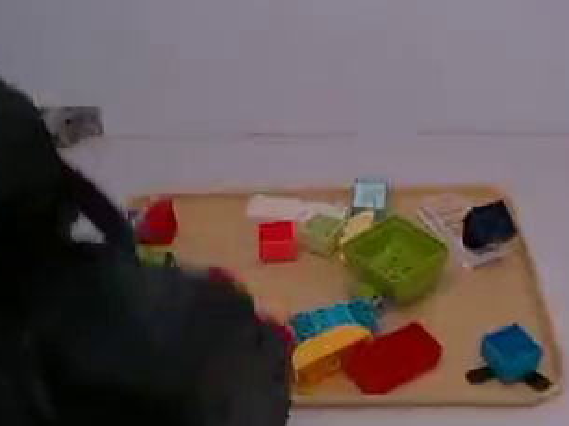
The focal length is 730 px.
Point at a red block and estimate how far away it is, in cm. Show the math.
Location: (408, 352)
Opposite edges: (353, 378), (433, 339)
Size in pixels = √((433 − 353)² + (378 − 339)²) = 89 px
Real size ≈ 6.6 cm
Distance from the camera = focal length × real size / size in pixels = 730 × 6.6 / 89 = 54.1 cm
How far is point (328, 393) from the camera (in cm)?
52.2
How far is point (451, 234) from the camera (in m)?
0.660
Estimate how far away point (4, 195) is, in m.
0.210
